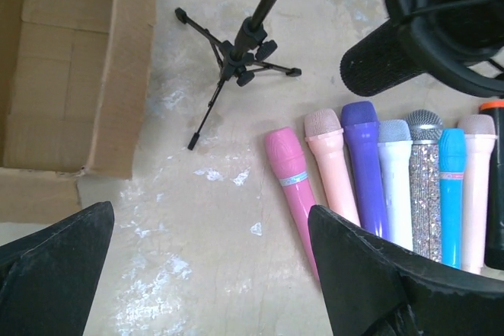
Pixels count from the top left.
| forward TCP travel left to the pink microphone @ (285, 157) | 18.7 cm. |
| TCP to the cardboard box @ (35, 40) along tool axis | 29.2 cm. |
| the white microphone @ (396, 142) offset from gripper (L/R) | Right 22.9 cm. |
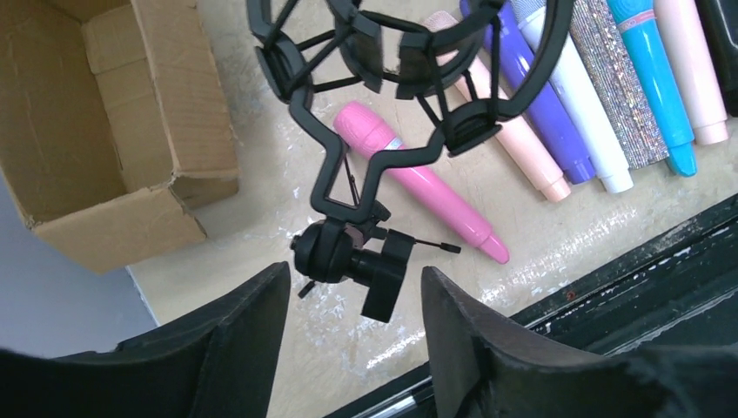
| forward TCP travel left to the white microphone @ (570, 77) | 27.8 cm. |
| TCP to the cardboard box @ (118, 152) along tool axis | 25.8 cm. |
| the white microphone @ (570, 77) offset from gripper (L/R) | Right 21.0 cm. |
